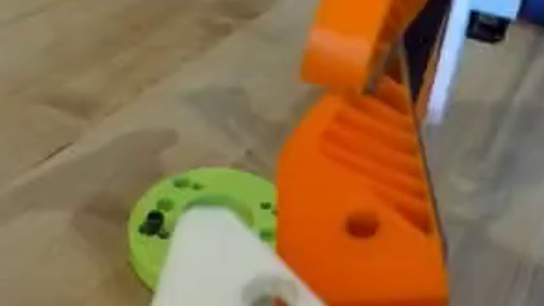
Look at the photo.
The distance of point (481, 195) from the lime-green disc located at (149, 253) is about 0.213 metres.
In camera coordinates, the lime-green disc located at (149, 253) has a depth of 0.345 metres.
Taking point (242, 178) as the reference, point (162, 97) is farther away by 0.092 metres.
